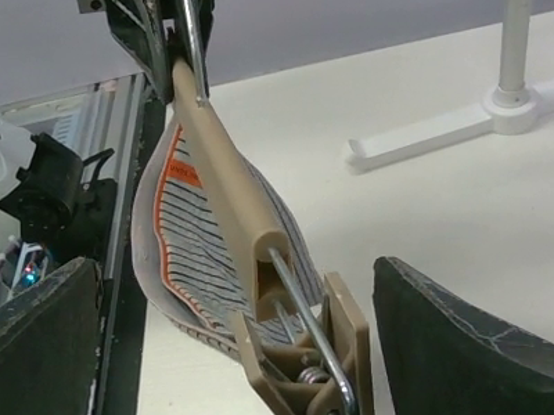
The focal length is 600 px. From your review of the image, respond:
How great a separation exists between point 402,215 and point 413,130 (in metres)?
0.104

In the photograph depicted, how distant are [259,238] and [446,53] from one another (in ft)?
2.223

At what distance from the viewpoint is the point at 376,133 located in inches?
27.51

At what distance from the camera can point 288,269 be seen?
144mm

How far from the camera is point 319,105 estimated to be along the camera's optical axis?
2.461 feet

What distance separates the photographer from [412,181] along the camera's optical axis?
64.4 centimetres

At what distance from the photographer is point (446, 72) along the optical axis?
2.400 ft

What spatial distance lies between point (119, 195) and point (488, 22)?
556mm

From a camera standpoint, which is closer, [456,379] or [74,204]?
[456,379]

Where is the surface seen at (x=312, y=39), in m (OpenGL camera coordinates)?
(0.049, 0.239, -0.853)

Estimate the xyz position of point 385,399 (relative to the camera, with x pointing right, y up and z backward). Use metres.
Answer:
(0.090, -0.160, -0.506)

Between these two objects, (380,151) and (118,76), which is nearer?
(380,151)

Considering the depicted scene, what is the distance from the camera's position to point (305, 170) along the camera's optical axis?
68.7cm

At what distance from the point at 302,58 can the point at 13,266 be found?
489mm

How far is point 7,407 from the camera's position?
0.292 feet

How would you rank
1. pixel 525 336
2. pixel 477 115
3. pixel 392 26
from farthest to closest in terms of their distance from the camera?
pixel 392 26 → pixel 477 115 → pixel 525 336

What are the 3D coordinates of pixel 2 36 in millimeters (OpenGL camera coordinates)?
(-390, 243, -821)

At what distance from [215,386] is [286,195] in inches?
8.86

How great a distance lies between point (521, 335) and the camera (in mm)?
95

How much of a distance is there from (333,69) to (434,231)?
0.289 m

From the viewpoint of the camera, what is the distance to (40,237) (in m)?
0.609

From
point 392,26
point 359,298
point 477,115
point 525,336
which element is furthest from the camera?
point 392,26

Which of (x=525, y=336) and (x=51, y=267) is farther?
(x=51, y=267)
